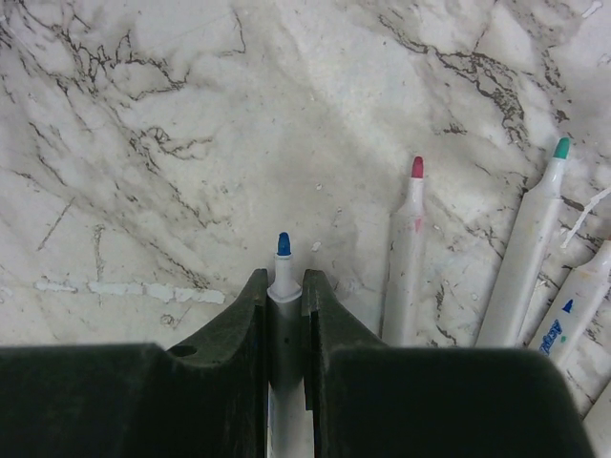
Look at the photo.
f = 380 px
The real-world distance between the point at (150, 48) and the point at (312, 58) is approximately 64 millimeters.
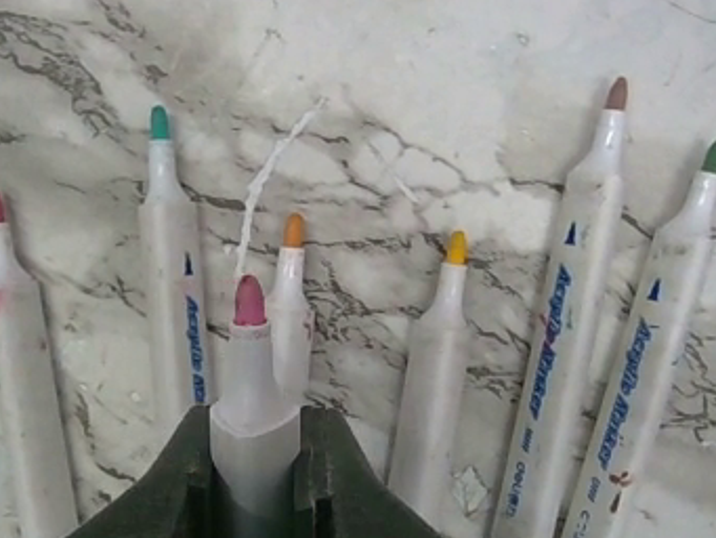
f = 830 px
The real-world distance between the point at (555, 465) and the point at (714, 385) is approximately 42 millimeters.
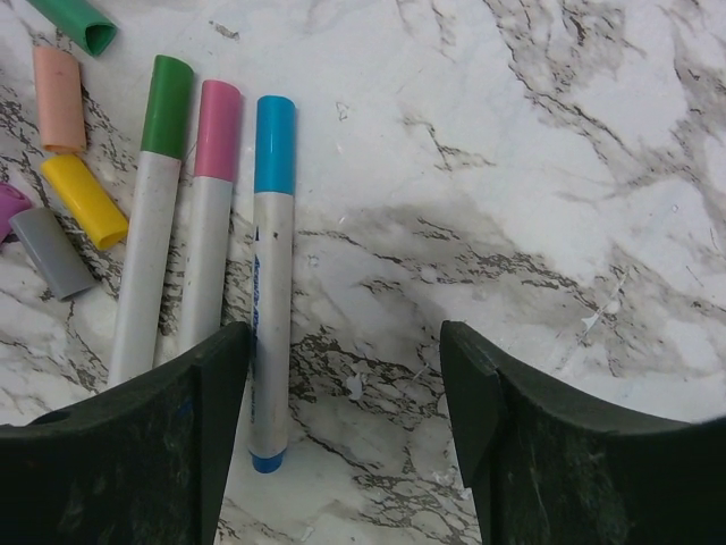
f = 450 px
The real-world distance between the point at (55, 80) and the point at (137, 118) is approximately 24 millimeters.
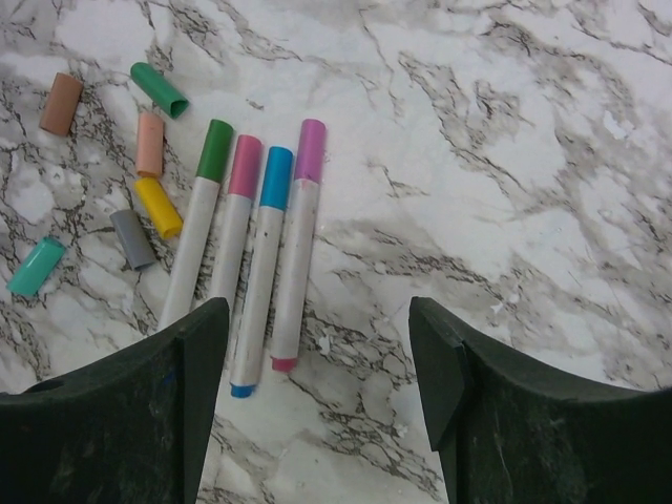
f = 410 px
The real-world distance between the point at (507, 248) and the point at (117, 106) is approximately 215 millimeters.
